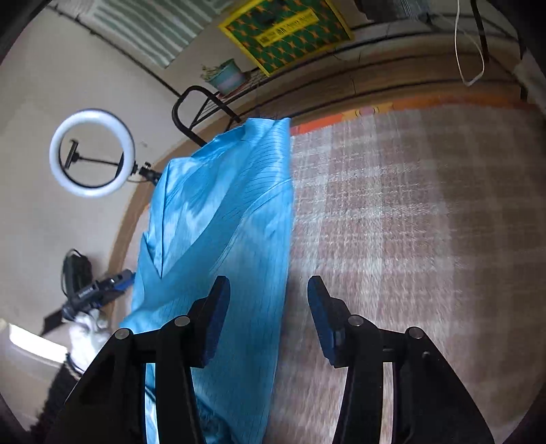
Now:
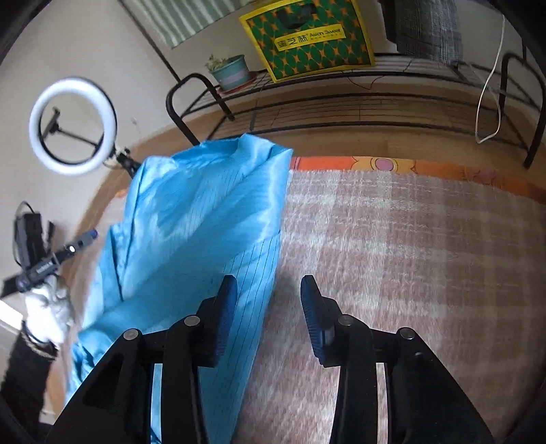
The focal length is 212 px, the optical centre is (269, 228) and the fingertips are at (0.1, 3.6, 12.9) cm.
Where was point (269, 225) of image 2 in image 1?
[280, 172]
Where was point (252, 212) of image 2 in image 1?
[264, 166]
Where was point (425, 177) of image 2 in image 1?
[402, 112]
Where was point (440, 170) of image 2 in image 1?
[415, 102]
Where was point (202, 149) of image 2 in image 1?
[216, 143]
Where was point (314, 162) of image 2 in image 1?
[307, 125]
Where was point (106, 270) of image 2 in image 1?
[144, 265]
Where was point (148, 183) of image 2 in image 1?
[174, 182]
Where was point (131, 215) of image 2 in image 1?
[161, 212]
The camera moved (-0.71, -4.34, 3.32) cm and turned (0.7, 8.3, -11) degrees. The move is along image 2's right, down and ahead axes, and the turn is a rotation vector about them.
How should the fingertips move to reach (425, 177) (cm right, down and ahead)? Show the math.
In image 1: (402, 112)
Lens distortion: too large to triangulate
Depth by eye: about 13.5 cm
Right of the camera: about 12.8 cm
Down from the camera: about -4.2 cm
Offset = (right, down, depth) - fingertips = (12.8, -4.2, 13.5) - (0.1, 3.6, 12.9) = (12.7, -7.8, 0.6) cm
If I closed now, would that point be between the fingertips? no
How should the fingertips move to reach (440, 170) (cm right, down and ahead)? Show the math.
In image 1: (415, 102)
Lens distortion: too large to triangulate
Depth by eye: about 13.2 cm
Right of the camera: about 14.6 cm
Down from the camera: about -5.0 cm
Offset = (right, down, depth) - fingertips = (14.6, -5.0, 13.2) - (0.1, 3.6, 12.9) = (14.5, -8.6, 0.3) cm
If I closed now, would that point be between the fingertips? no
